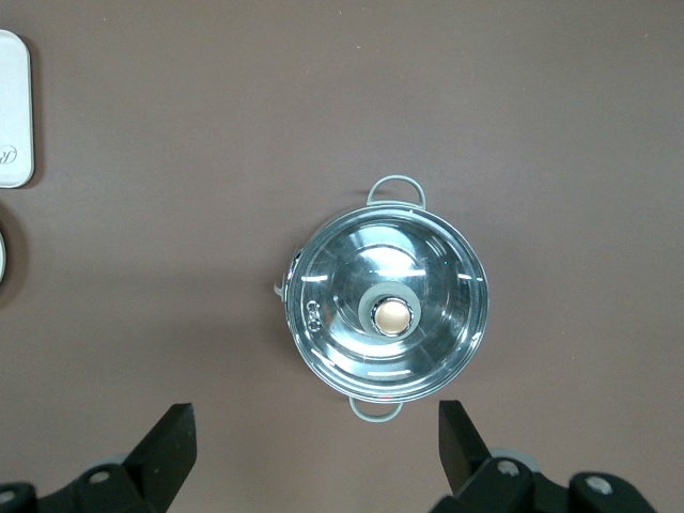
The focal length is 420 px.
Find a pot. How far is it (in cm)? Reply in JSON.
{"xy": [383, 294], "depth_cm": 45.7}
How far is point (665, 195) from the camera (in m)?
0.608
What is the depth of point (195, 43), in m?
0.589
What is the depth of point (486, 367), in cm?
63.2
